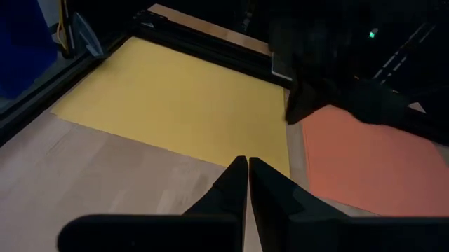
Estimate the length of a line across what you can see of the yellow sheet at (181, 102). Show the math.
Real span ≈ 31.4 cm
Opposite edges: (89, 75), (285, 133)
Apparent span = √((285 − 89)² + (133 − 75)²) = 204 px
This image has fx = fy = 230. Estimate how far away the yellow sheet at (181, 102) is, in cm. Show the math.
Depth = focal length × real span / apparent span = 230 × 31.4 / 204 = 35.4 cm
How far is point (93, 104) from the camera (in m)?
0.30
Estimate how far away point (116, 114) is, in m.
0.30
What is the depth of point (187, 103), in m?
0.35
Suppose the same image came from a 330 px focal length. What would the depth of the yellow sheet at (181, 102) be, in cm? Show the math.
Depth = focal length × real span / apparent span = 330 × 31.4 / 204 = 50.8 cm
